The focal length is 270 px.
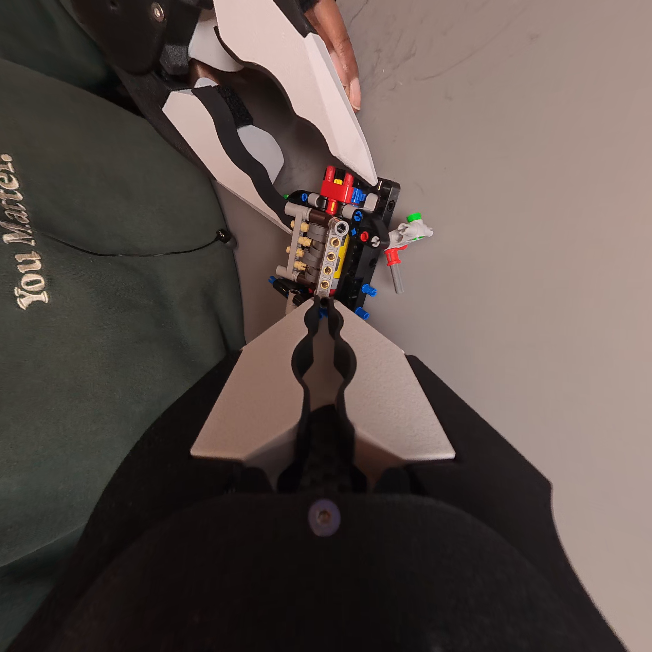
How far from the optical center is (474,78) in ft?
0.392

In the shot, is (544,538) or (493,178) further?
(493,178)

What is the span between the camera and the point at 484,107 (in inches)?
4.68

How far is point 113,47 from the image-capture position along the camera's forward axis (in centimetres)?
13.2

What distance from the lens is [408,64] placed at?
0.138 m

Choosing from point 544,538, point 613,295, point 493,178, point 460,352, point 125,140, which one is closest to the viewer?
point 544,538

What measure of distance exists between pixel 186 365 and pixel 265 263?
0.404 ft

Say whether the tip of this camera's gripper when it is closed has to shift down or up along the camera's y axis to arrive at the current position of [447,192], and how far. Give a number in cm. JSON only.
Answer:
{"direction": "up", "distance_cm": 5.2}

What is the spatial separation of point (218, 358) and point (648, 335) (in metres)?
0.293

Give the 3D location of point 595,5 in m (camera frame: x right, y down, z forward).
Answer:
(0.091, -0.108, 0.092)

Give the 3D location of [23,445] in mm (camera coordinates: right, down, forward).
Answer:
(-227, 90, 206)

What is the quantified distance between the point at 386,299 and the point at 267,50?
5.10 inches

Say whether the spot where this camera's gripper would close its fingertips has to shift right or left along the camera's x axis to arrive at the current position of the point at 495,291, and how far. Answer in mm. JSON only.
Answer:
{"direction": "right", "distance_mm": 79}

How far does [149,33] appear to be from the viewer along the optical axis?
0.404 feet

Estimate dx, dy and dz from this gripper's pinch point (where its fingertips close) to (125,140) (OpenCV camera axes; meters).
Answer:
(-0.190, -0.161, 0.107)

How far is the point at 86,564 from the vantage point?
47mm

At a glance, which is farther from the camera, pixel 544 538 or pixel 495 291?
pixel 495 291

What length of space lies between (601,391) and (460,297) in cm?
6.4

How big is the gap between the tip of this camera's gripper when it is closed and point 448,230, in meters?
0.072

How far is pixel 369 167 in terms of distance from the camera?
5.48 inches

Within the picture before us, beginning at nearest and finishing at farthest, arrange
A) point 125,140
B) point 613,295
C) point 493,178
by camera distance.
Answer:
point 613,295, point 493,178, point 125,140

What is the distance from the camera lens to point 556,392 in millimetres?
117

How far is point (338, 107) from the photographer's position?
0.406 ft

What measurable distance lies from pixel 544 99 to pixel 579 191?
1.51 inches

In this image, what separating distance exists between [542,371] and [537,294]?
0.034 m

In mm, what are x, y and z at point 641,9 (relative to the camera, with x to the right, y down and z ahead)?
(99, -99, 86)
